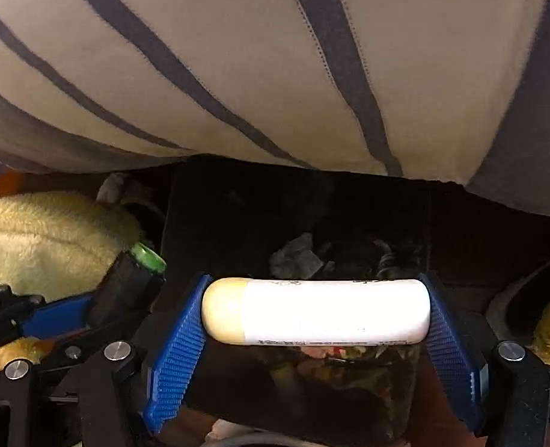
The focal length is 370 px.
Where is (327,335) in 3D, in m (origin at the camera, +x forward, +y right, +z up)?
(0.098, 0.014, -0.031)

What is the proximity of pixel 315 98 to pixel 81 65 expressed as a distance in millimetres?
81

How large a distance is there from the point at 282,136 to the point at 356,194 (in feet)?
0.946

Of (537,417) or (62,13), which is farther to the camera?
(62,13)

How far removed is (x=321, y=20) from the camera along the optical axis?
2.86 inches

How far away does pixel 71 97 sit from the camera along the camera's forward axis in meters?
0.129

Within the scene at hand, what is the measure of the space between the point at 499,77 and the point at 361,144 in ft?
0.254

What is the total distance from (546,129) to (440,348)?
75 millimetres

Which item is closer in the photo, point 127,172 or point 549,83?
point 549,83

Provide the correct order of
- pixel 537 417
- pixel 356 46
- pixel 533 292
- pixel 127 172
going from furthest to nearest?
1. pixel 127 172
2. pixel 533 292
3. pixel 356 46
4. pixel 537 417

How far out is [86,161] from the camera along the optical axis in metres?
0.241

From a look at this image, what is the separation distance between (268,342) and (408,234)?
32.9cm

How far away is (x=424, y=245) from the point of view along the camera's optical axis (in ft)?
1.262

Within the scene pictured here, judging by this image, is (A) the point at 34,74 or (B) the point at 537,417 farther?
(A) the point at 34,74

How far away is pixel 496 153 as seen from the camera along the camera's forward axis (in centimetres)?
12.4

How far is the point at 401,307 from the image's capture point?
95 millimetres

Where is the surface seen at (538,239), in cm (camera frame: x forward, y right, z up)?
(35.0, 30.2, -2.5)

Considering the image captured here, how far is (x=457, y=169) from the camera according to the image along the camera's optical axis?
15.8 cm

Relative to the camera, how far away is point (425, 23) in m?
0.065

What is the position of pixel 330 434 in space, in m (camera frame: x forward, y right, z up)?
(0.382, 0.058, -0.248)

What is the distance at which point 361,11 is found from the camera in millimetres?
67

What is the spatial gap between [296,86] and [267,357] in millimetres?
387

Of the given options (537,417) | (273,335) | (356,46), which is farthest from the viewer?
(273,335)
